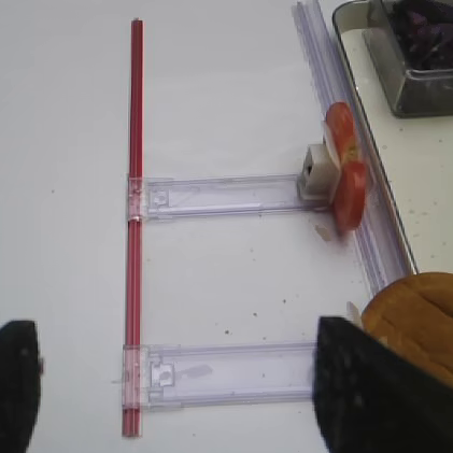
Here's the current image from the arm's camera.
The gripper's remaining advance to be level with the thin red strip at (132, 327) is 20cm.
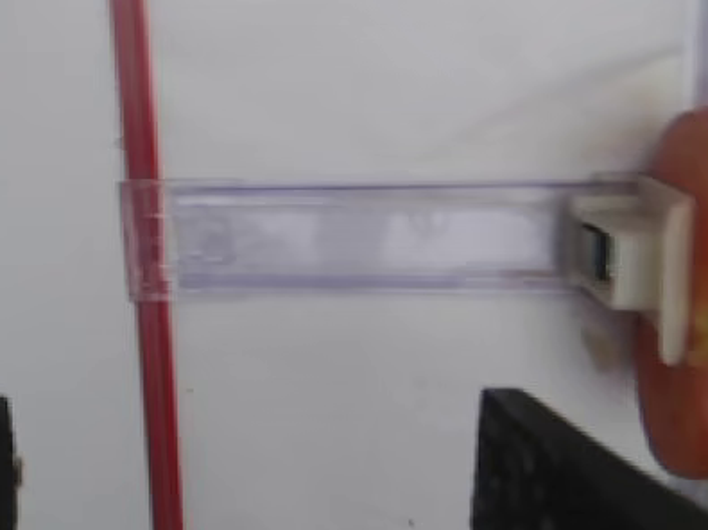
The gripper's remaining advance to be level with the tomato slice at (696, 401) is 9cm.
